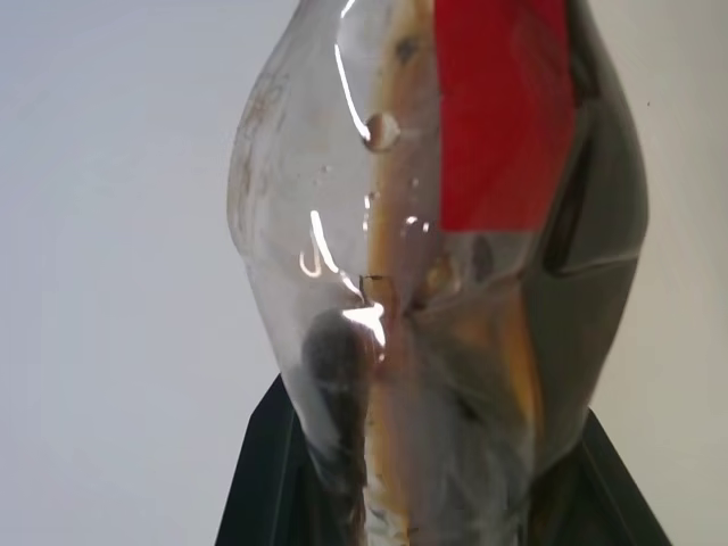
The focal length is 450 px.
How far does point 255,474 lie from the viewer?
0.064 m

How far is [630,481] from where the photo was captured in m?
0.071

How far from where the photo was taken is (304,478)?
0.207 feet
